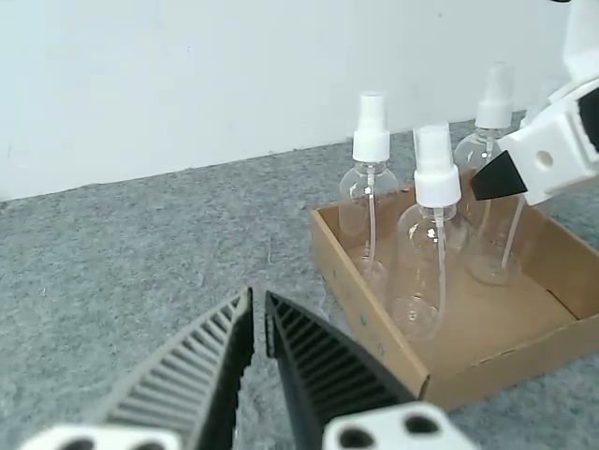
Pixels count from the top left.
Input: Depth estimate for the white wall at (x=187, y=76), please.
Output: About 41.6 centimeters.
Input: Report the depth value at the surface at (x=315, y=13).
Output: About 40.8 centimeters.
Input: Check if the surface at (x=46, y=247) is closer to camera than the surface at (x=236, y=141). (Y/N)
Output: Y.
Input: Using depth, how far is the white wall at (x=187, y=76) from the surface at (x=213, y=288)?
Output: About 22.6 centimeters.
Input: Compare the surface at (x=477, y=260) with the surface at (x=518, y=374): which one is closer to the camera?
Output: The surface at (x=518, y=374).
